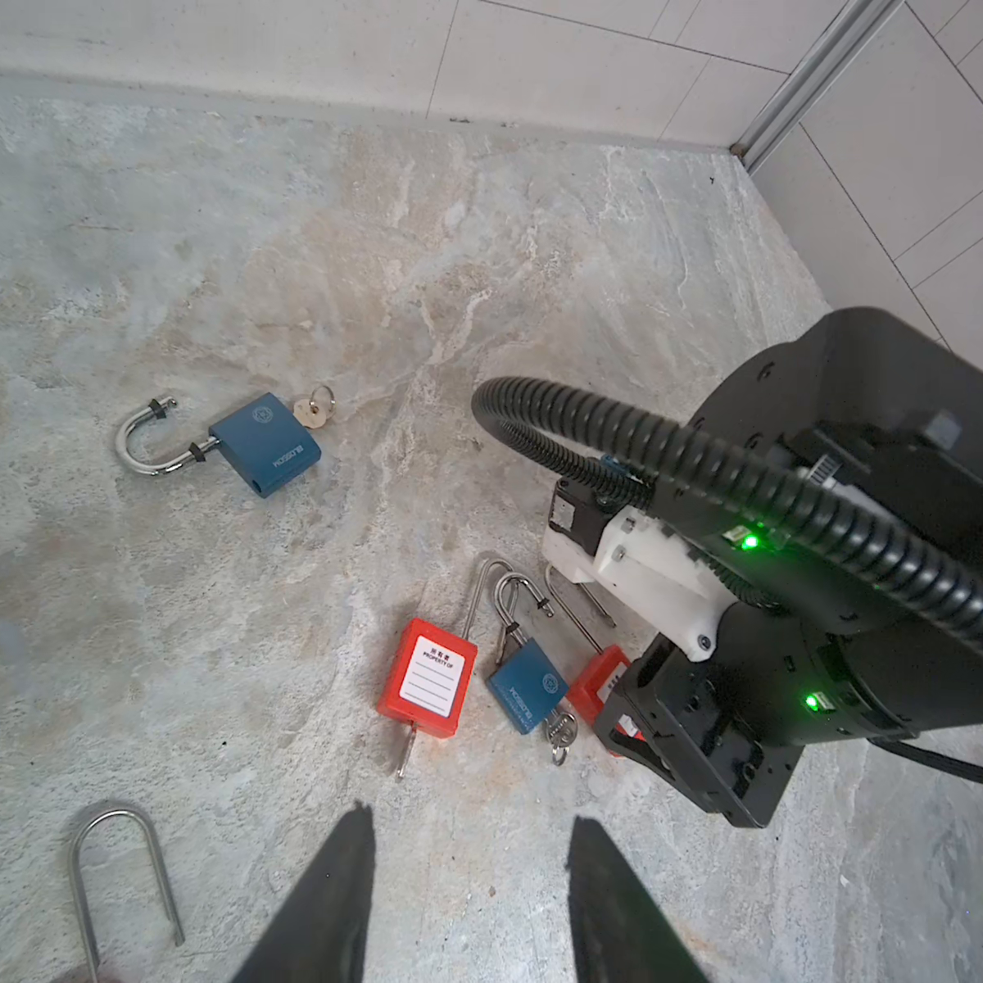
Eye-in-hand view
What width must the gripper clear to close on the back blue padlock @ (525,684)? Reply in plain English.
The real width of the back blue padlock @ (525,684) is roughly 3.6 cm.
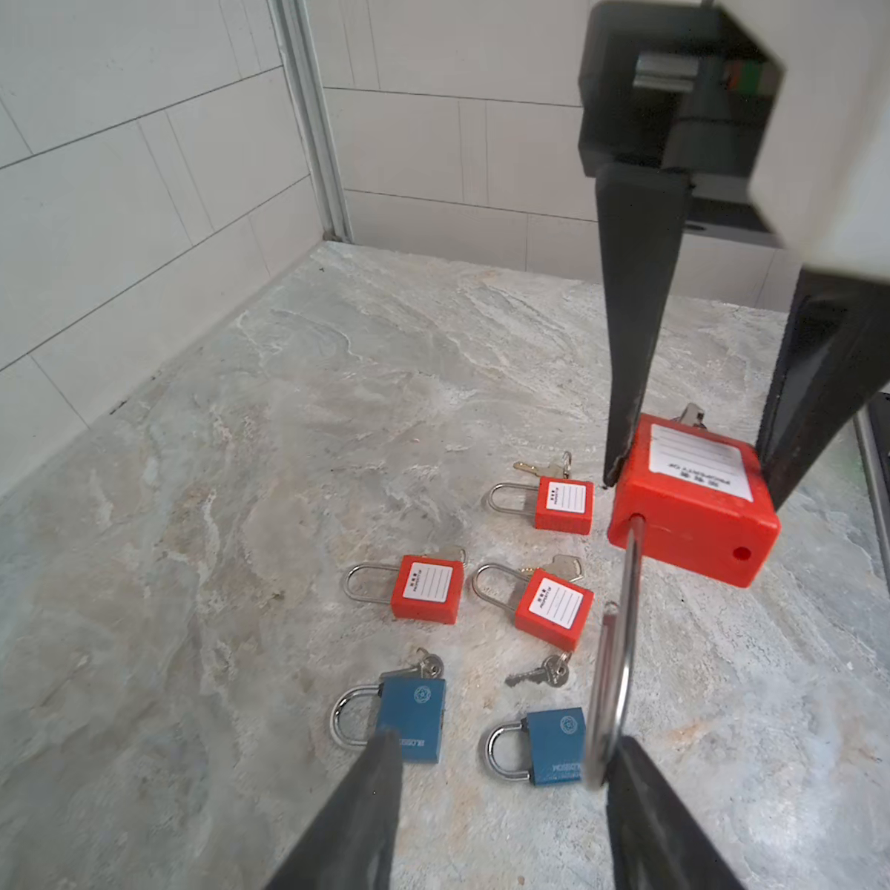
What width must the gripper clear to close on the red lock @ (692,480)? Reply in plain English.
The real width of the red lock @ (692,480) is roughly 3.8 cm.
